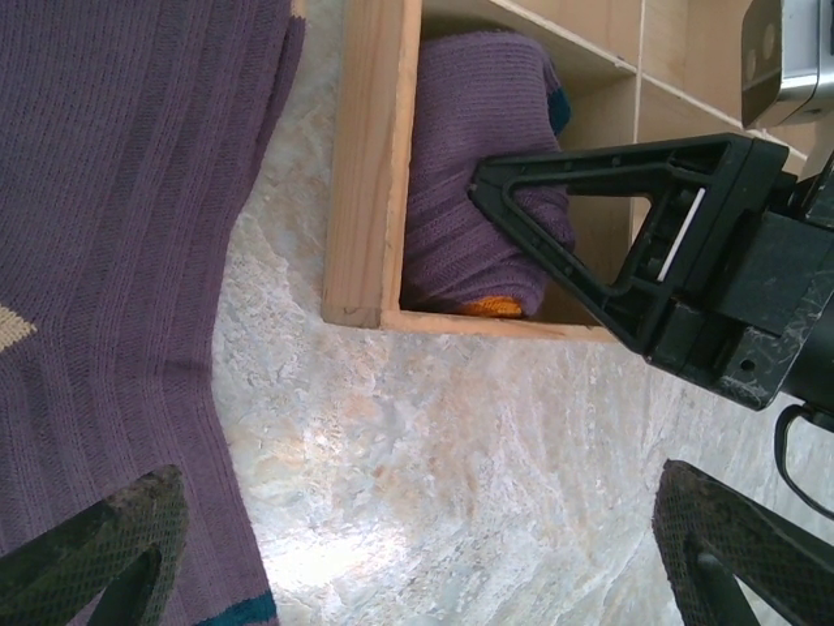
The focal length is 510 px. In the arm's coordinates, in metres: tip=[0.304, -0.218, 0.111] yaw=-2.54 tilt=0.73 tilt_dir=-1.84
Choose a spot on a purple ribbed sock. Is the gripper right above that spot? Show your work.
Purple ribbed sock: at (485, 84)
Spot straight below the gripper: (257, 399)
Error right in the image ≈ 0.062 m
Error up in the image ≈ 0.106 m
Image right, in the arm's axes = (cos(yaw), sin(yaw)) = (cos(-2.54), sin(-2.54)) = (-0.824, -0.566)
Image up, in the arm's axes = (-sin(yaw), cos(yaw)) = (0.566, -0.824)
Move = error right · image right + error up · image up = 0.062 · (-0.824, -0.566) + 0.106 · (0.566, -0.824) = (0.009, -0.122) m
Target = tip + move = (0.304, -0.218) + (0.009, -0.122) = (0.313, -0.340) m
Distance to move = √(0.009² + (-0.122)²) = 0.122 m
Lined up (within 0.02 m)? 0.122 ≥ 0.02, so no
